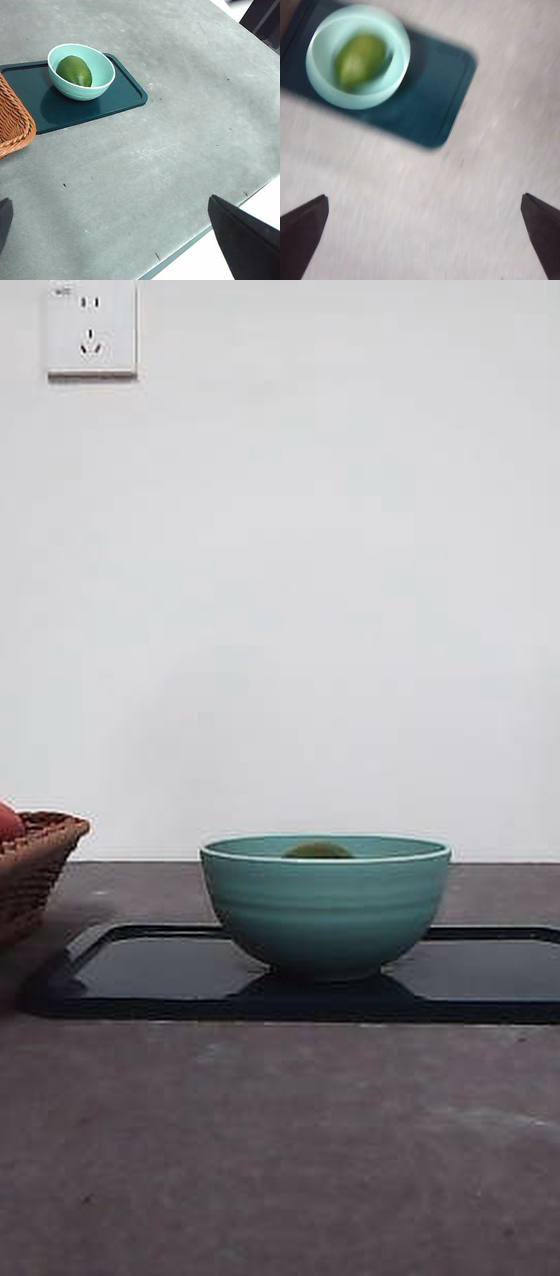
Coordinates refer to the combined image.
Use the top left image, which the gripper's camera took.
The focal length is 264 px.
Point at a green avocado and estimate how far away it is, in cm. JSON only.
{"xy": [73, 70], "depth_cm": 45.8}
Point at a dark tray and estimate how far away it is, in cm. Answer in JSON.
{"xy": [125, 94], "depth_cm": 54.1}
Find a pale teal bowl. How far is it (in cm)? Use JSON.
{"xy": [103, 65], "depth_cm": 50.1}
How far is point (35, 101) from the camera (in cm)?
45.9
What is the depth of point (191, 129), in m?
0.537
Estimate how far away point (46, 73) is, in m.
0.511
